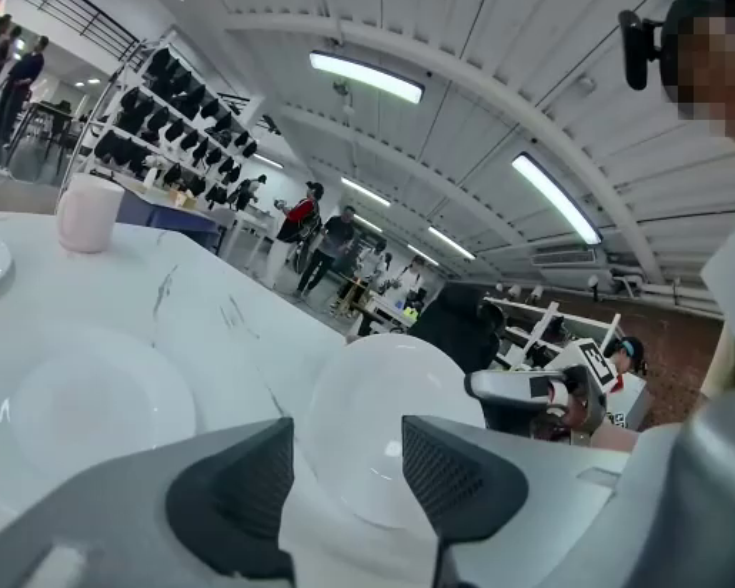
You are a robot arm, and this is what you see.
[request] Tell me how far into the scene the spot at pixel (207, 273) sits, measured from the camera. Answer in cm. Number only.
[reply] 35.8
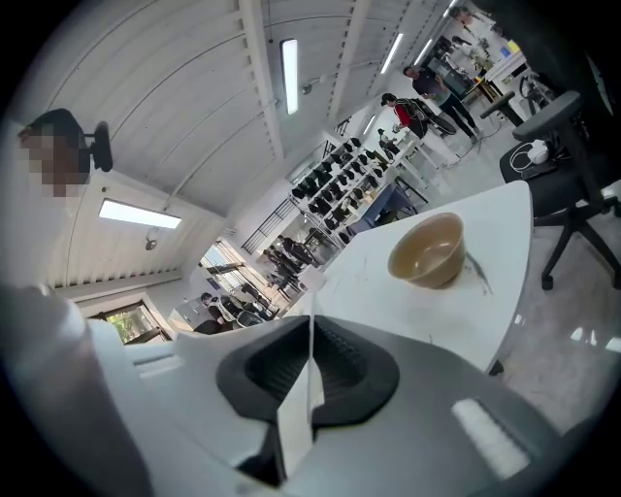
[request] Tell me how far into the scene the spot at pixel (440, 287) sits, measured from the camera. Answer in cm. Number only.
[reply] 14.7
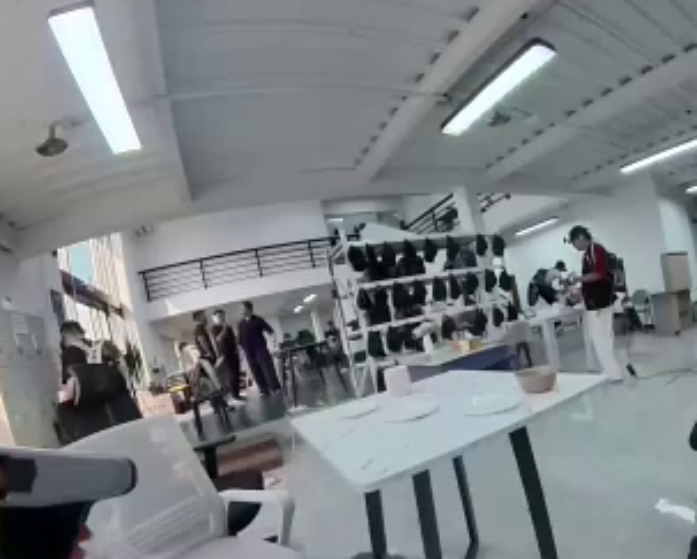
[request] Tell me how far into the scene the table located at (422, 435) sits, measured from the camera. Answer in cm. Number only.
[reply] 62.4
